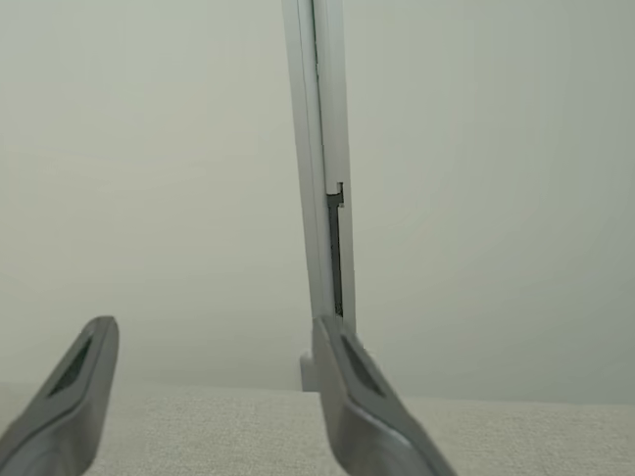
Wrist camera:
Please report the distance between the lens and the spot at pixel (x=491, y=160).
653 millimeters

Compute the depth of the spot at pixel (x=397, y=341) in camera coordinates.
723 millimeters

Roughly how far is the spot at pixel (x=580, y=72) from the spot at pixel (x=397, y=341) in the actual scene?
385 millimeters

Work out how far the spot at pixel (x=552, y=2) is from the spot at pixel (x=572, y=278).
320 millimeters

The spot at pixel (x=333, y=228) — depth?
707 millimeters

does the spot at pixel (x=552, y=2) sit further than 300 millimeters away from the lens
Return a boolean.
True

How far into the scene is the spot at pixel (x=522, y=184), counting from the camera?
656 millimeters

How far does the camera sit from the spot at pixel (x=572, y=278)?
676 millimeters

